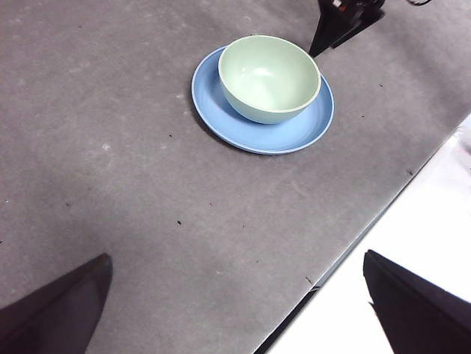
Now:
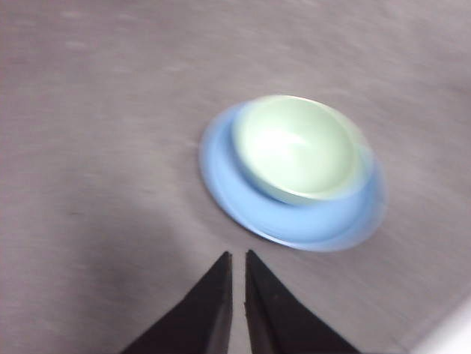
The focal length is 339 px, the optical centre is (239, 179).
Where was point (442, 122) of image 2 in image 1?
[332, 74]
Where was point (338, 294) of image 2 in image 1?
[256, 252]
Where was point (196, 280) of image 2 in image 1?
[127, 273]
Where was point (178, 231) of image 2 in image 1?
[102, 233]
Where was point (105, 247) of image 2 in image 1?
[32, 265]
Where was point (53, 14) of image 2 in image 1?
out of view
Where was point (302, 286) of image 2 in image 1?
[225, 254]
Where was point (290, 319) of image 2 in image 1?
on the gripper
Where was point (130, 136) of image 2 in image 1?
[33, 150]
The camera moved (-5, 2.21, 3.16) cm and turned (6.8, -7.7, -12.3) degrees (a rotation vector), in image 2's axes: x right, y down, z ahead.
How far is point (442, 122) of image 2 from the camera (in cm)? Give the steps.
Same point in image 1: (332, 74)
Lens distortion: small
Corrected for the turn = (332, 74) rotated by (-6.8, 7.7, 12.3) degrees = (397, 140)
Parallax in x = 397 - 442 = -45 px
Pixels from centre = 397 - 239 = 158 px
Depth = (focal length * move right - pixels from centre * move ahead) / parallax = (339 * (-5) - 158 * 3.16) / (-45) = (-1695 - 499.28) / (-45) = -2194.28 / (-45) = 48.8 cm
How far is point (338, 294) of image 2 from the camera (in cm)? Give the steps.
Same point in image 1: (256, 252)
Lens distortion: small
Corrected for the turn = (256, 252) rotated by (-6.8, 7.7, 12.3) degrees = (282, 304)
Parallax in x = 282 - 338 = -56 px
Pixels from centre = 282 - 239 = 43 px
Depth = (focal length * move right - pixels from centre * move ahead) / parallax = (339 * (-5) - 43 * 3.16) / (-56) = (-1695 - 135.88) / (-56) = -1830.88 / (-56) = 32.7 cm
